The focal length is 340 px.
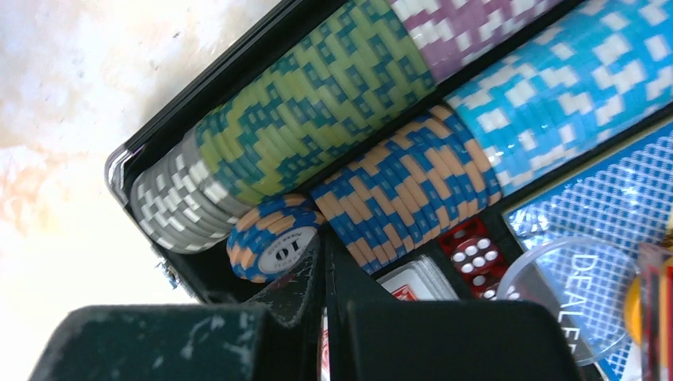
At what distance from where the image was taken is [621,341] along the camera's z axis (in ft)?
0.406

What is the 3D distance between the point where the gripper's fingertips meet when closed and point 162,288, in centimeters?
10.5

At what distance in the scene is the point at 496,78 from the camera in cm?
10.2

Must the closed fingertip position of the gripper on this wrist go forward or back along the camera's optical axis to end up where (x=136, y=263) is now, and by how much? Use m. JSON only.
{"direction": "forward", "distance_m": 0.036}

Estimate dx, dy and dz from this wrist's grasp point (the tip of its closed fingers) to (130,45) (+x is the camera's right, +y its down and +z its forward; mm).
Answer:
(-90, -87, 6)

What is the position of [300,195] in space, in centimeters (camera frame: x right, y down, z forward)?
(-1.3, 0.1, 12.5)

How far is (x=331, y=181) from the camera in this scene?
0.403 ft

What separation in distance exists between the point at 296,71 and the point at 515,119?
0.065 meters

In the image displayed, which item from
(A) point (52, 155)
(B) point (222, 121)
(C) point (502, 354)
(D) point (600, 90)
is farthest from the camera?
(A) point (52, 155)

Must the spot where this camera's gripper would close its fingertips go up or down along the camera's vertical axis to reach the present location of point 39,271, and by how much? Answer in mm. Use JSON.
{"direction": "down", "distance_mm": 25}

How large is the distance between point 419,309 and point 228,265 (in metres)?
0.124

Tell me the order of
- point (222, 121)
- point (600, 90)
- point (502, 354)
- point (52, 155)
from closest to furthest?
point (502, 354), point (600, 90), point (222, 121), point (52, 155)

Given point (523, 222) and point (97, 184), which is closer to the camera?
point (523, 222)

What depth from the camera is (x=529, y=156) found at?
0.099 m

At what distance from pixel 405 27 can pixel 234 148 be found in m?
0.063

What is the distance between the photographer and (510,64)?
10.2 cm

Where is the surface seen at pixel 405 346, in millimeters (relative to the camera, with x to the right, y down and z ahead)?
(6, 14, 31)

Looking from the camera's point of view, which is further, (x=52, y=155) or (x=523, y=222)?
(x=52, y=155)

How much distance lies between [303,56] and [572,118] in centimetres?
7.9

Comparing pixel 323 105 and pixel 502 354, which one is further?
pixel 323 105

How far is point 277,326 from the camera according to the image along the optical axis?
4.0 centimetres

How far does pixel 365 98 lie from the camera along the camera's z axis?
0.336ft

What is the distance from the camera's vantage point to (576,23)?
9.6cm

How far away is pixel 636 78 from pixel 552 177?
39 millimetres

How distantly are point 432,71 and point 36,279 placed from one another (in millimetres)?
242

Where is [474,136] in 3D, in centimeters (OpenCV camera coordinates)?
(4.1, -1.7, 10.1)

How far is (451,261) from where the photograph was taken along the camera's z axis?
0.437 ft
